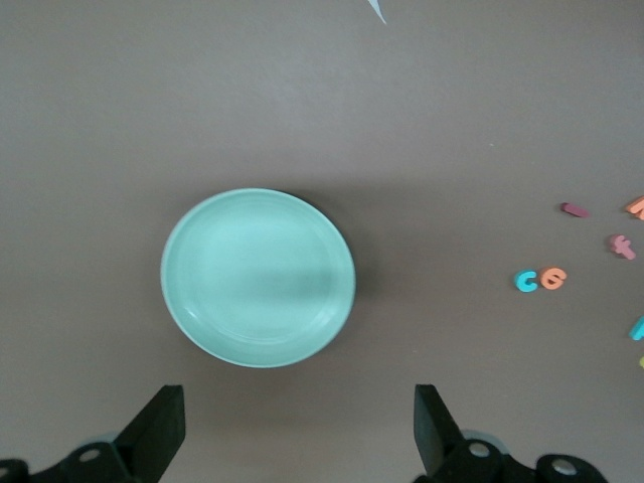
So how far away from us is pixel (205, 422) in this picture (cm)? 47.7 cm
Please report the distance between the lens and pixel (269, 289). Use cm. 42.7 cm
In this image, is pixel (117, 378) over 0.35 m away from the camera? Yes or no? yes
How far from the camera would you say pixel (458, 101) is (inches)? 15.1 in
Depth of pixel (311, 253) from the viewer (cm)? 41.6 cm
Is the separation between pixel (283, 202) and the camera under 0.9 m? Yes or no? yes
